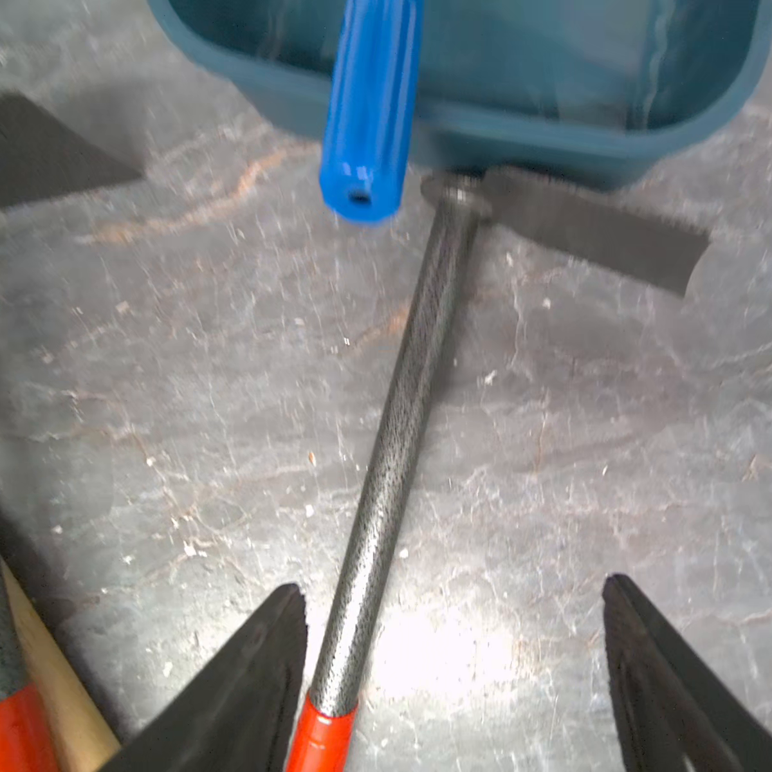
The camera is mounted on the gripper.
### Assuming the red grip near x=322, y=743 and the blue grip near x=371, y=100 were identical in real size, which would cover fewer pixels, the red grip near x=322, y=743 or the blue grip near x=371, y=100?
The red grip.

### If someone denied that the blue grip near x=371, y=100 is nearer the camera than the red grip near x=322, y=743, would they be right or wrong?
Wrong.

